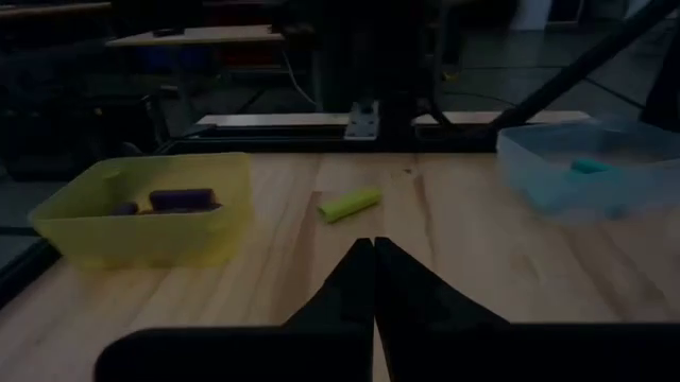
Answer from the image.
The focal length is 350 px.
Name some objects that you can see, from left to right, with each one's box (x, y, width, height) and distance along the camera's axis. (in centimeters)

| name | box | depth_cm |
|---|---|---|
| yellow plastic container | [30, 153, 223, 115] | 30.0 |
| yellow-green cylinder | [319, 188, 62, 35] | 38.5 |
| clear plastic container | [497, 120, 183, 102] | 42.8 |

